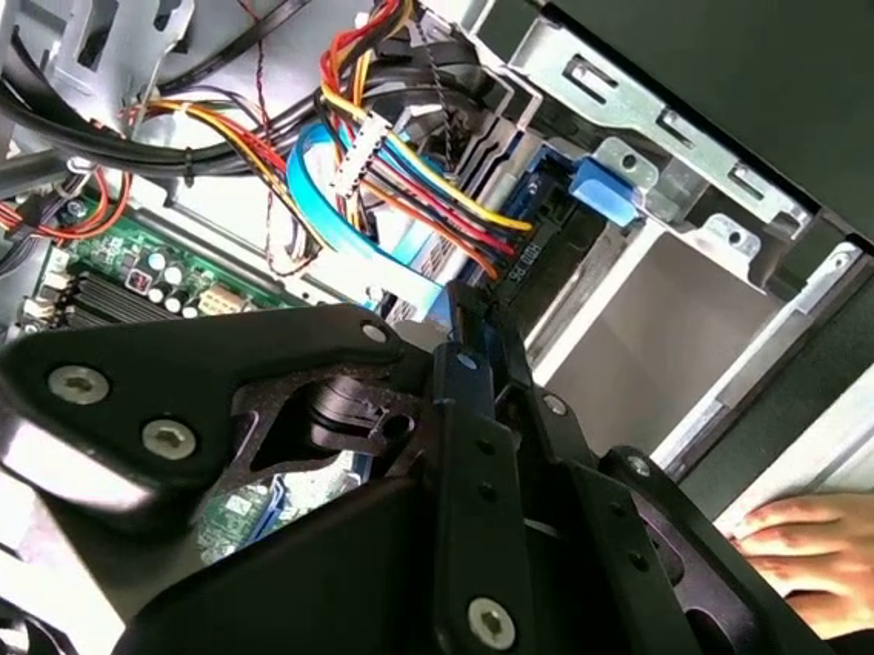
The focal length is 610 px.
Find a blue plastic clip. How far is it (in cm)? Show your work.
Position in the image: (602, 185)
Opposite edges: (576, 174), (640, 217)
Size in pixels = sqrt((640 - 576)^2 + (217 - 174)^2) = 77 px
Real size: about 2.0 cm
Depth = focal length * real size / size in pixels = 610 * 2.0 / 77 = 15.8 cm
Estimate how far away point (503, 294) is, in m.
0.167
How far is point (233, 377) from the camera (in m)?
0.084
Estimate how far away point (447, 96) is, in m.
0.227
